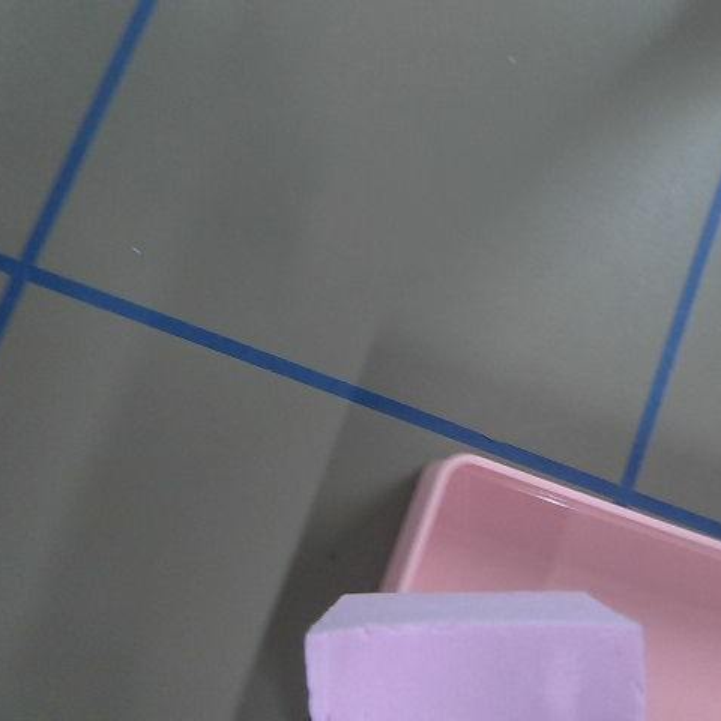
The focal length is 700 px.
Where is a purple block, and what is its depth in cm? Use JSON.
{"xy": [547, 654], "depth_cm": 12.7}
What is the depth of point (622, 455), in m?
0.464
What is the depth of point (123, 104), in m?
0.431
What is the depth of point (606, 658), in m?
0.126
